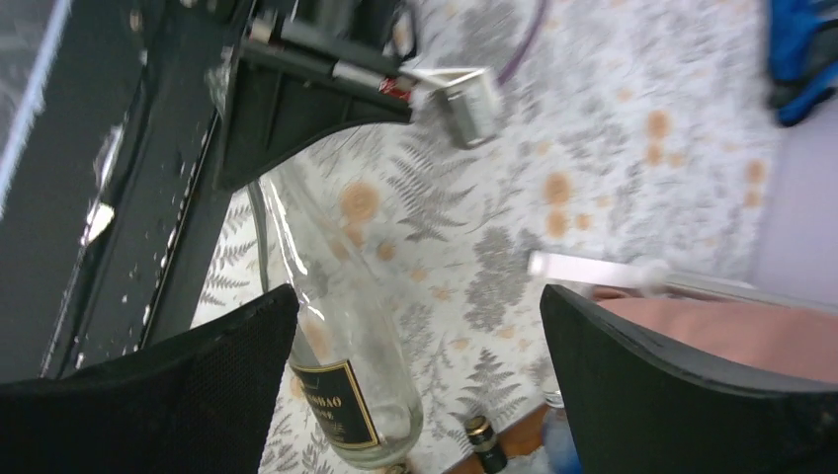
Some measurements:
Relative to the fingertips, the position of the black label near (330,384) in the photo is lower.
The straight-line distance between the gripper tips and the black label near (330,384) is 179 mm.
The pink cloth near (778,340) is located 335 mm from the end effector's fingertips.
